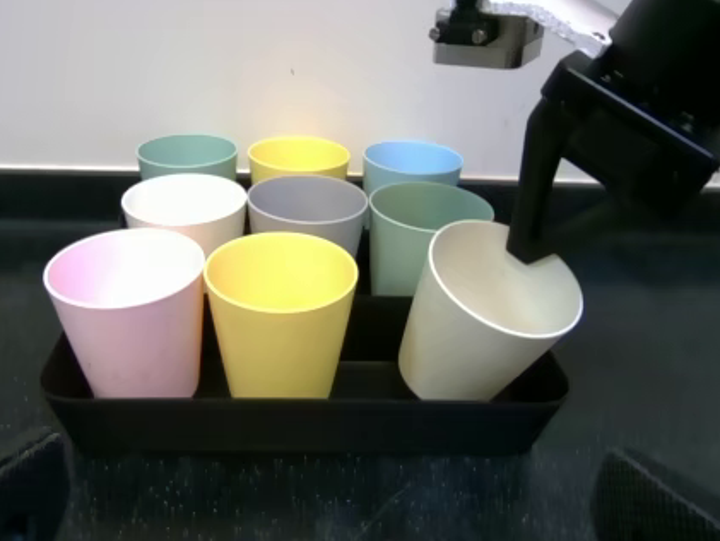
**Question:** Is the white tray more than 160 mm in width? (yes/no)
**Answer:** can't see any white tray

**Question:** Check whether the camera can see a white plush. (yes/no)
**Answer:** no

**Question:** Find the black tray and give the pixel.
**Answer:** (277, 418)

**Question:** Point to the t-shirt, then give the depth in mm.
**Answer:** t-shirt not visible

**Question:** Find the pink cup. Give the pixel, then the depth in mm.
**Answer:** (123, 310), 239 mm

